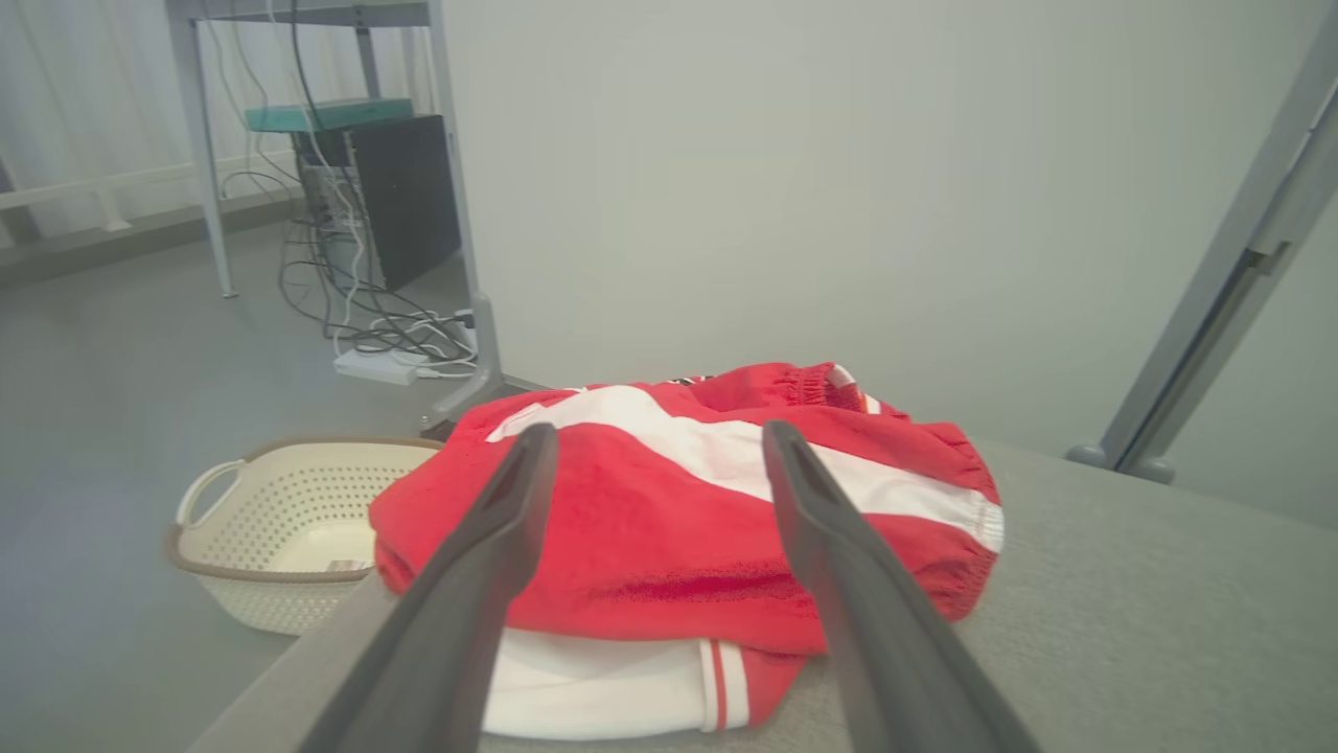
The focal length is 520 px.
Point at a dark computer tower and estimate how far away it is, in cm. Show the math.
Pixel: (388, 174)
Opposite edges: (367, 123), (392, 289)
Apparent size = √((392 - 367)² + (289 - 123)²) = 168 px
Real size ≈ 41.9 cm
Depth = focal length · real size / apparent size = 520 · 41.9 / 168 = 129.7 cm
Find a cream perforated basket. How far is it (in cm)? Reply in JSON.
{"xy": [272, 547], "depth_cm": 63.4}
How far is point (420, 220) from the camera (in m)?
1.515
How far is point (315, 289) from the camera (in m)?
1.457
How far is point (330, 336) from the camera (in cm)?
121.4
